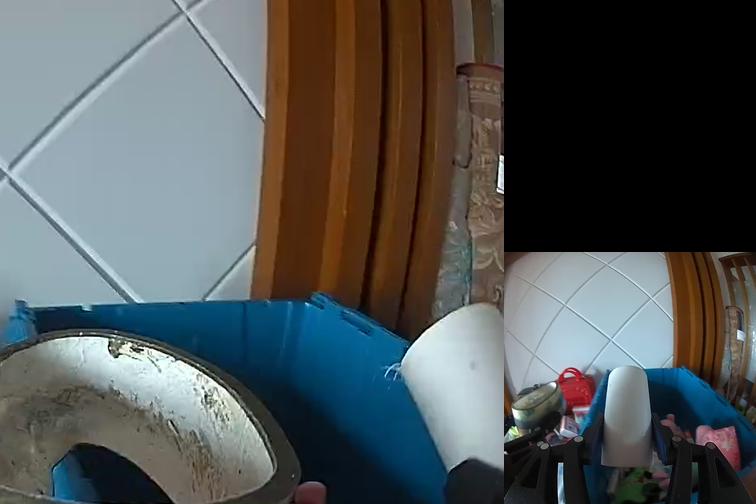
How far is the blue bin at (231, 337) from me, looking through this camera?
61.5 cm
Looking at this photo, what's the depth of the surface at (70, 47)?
69.0 cm
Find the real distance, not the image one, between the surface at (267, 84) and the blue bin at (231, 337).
45.7 cm
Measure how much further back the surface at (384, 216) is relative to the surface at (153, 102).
18.2 cm
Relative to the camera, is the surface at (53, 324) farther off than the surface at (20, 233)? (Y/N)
N
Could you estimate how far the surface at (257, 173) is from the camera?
93.6 cm
